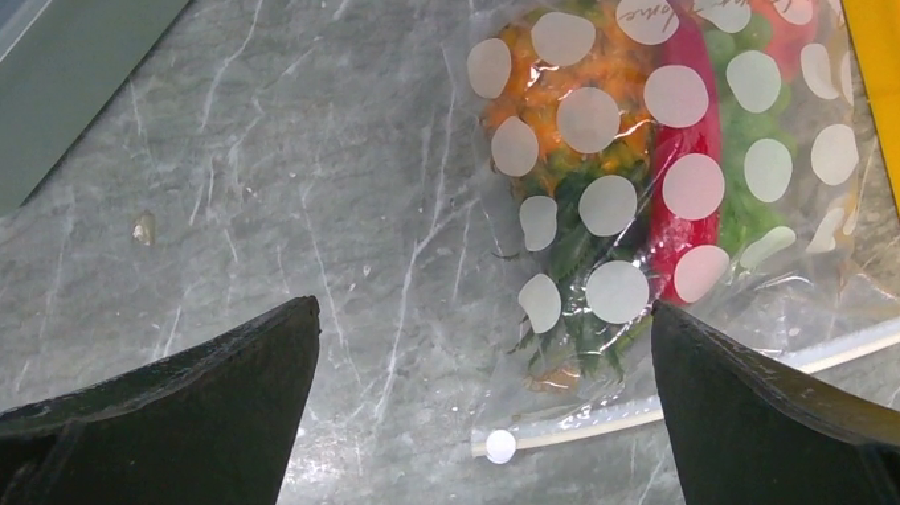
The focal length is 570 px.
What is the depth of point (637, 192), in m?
0.261
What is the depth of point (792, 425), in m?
0.076
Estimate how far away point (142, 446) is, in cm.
7.7
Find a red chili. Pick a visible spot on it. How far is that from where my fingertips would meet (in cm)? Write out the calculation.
Where the fingertips would meet: at (483, 311), depth ≈ 14.9 cm
Red chili: at (678, 234), depth ≈ 26.2 cm
Ahead = object depth − fingertip depth = 26.2 − 14.9 = 11.3 cm
Right of the fingertips ≈ 8.5 cm
Down from the fingertips ≈ -2.2 cm
Straight-line distance = √(ahead² + right² + down²) = √(11.3² + 8.5² + (-2.2)²) = 14.3 cm
